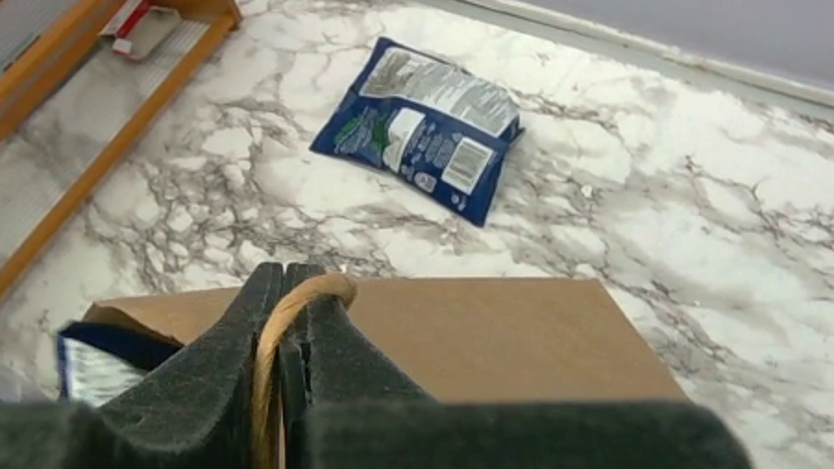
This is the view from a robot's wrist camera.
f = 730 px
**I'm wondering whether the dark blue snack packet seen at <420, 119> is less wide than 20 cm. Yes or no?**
Yes

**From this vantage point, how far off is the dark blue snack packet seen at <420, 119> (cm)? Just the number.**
61.6

